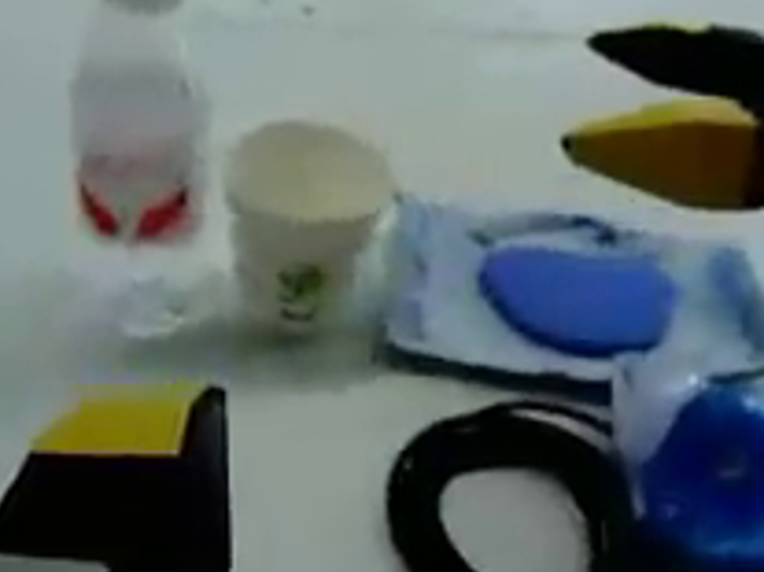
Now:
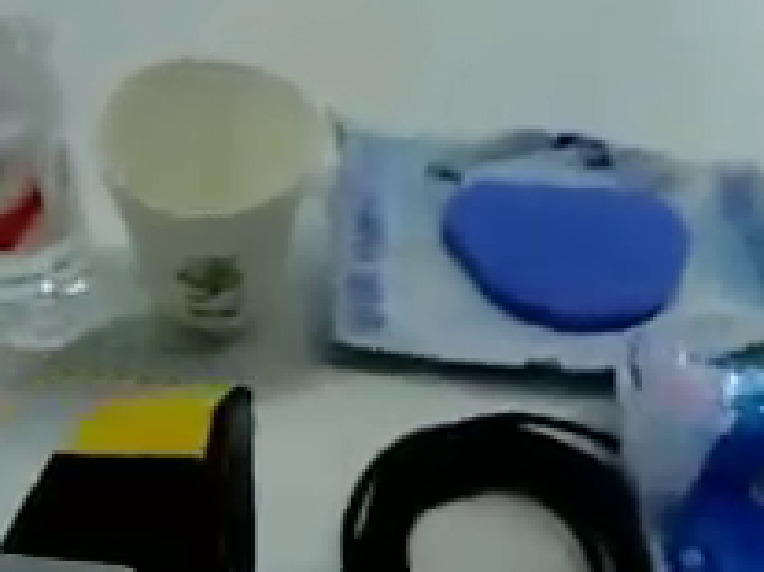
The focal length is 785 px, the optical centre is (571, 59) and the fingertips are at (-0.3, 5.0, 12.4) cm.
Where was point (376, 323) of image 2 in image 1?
[421, 335]
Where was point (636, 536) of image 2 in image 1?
[627, 508]
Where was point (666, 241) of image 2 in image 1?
[658, 296]
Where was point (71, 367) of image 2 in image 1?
[167, 349]
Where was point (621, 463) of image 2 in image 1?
[616, 453]
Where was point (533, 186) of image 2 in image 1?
[551, 252]
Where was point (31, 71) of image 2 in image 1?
[196, 104]
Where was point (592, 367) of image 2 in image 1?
[594, 379]
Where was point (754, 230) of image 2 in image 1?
[734, 292]
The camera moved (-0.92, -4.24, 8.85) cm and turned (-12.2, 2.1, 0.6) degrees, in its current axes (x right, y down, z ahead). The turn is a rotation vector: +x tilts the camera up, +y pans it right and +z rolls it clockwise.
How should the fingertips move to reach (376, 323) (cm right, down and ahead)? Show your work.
Same point in image 1: (421, 335)
Lens distortion: significant, but it mostly cancels in the depth
Corrected for the turn = (421, 335) rotated by (12.2, -2.1, -0.6) degrees = (401, 161)
Shift in y = 161 − 323 = -162 px
Pixels from centre = 161 − 59 = 102 px
Depth = (focal length × move down − pixels from centre × move ahead) / shift = (785 × (-4.24) − 102 × 8.85) / (-162) = (-3328.4 − 902.7) / (-162) = -4231.1 / (-162) = 26.1 cm
Right of the camera ≈ -6.9 cm
Down from the camera ≈ 9.3 cm
Offset = (right, down, depth) − fingertips = (-6.9, 9.3, 26.1) − (-0.3, 5.0, 12.4) = (-6.6, 4.3, 13.7) cm
Between the fingers? no
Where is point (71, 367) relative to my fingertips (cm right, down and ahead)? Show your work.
Same point in image 1: (167, 349)
Lens distortion: too large to triangulate
Estimated depth ≈ 21.7 cm
Right of the camera ≈ -17.4 cm
Down from the camera ≈ 10.7 cm
Offset = (right, down, depth) − fingertips = (-17.4, 10.7, 21.7) − (-0.3, 5.0, 12.4) = (-17.1, 5.7, 9.3) cm
Between the fingers? no
